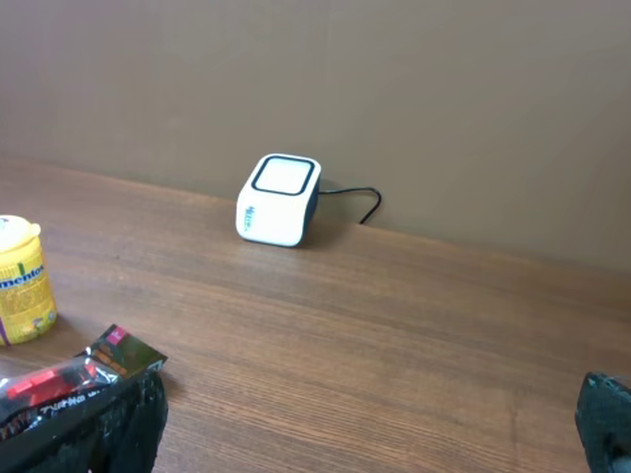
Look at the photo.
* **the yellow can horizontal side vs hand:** left
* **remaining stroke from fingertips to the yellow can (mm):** 203
